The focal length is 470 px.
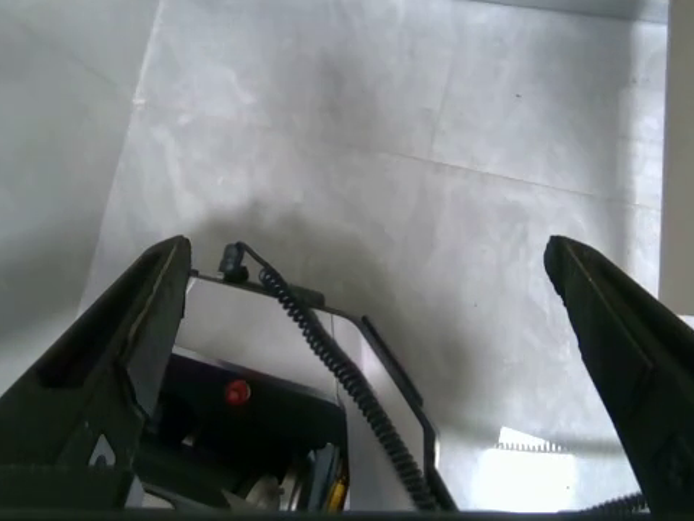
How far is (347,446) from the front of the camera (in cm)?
52.6

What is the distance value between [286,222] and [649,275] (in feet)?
1.906

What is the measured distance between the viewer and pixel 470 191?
30.53 inches

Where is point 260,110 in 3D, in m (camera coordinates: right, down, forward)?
(-0.158, -0.275, 0.859)

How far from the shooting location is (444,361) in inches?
29.89

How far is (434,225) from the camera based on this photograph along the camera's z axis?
2.560ft

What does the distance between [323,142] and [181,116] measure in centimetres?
29.0

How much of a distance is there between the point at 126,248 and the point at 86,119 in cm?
23.9

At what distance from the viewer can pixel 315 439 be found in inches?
20.96

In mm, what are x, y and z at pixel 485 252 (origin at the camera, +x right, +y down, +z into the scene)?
(222, -13, 762)

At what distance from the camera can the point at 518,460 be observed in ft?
2.395

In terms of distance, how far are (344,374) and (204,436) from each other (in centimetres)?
19.1

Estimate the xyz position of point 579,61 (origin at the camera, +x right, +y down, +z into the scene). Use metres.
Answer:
(0.373, -0.320, 0.758)

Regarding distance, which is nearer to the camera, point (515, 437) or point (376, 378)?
point (376, 378)

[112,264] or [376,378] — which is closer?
[376,378]

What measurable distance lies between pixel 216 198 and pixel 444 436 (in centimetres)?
56.5

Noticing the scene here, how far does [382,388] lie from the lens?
20.92 inches

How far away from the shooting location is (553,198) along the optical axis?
75.1 cm

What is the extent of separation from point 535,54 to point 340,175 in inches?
14.79

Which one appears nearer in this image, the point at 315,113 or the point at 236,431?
the point at 236,431

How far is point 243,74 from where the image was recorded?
0.871 meters
